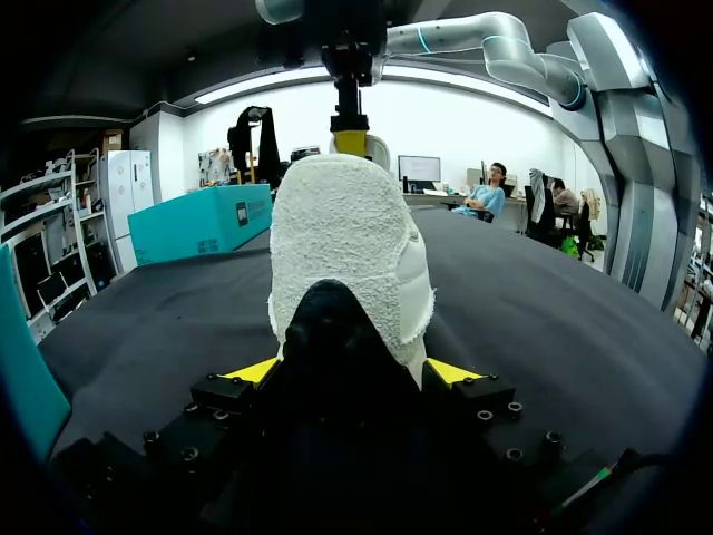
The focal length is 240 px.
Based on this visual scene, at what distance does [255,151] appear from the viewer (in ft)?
8.365

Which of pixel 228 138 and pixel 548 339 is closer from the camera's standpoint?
pixel 548 339

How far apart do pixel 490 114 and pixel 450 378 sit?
4213 millimetres

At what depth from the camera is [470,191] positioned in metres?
2.821

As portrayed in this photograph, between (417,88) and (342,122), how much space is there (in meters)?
3.646

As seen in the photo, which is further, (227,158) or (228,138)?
(227,158)

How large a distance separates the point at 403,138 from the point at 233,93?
2.536 meters

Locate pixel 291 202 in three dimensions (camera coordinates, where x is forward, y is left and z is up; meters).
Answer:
(0.078, 0.022, 0.025)

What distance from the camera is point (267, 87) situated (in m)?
2.392

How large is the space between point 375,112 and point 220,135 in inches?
91.17

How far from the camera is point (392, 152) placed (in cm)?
290.2

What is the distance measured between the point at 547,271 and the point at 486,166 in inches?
132.55

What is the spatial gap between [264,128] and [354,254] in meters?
2.562

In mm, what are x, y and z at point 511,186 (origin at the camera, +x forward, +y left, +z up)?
(2584, -2190, 1210)

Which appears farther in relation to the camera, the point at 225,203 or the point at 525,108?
the point at 525,108

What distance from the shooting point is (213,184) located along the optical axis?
2.912 metres

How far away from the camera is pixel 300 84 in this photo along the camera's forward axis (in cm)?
248.5

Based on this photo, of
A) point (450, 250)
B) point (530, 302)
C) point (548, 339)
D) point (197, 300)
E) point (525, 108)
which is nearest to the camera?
point (548, 339)

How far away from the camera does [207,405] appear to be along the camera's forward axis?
0.189ft

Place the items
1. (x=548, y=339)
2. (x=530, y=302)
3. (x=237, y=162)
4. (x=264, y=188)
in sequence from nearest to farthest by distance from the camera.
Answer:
(x=548, y=339), (x=530, y=302), (x=264, y=188), (x=237, y=162)

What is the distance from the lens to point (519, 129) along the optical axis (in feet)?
8.827

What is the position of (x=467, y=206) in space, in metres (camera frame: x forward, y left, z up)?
(2.200, -1.181, 0.700)

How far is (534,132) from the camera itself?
2672 mm
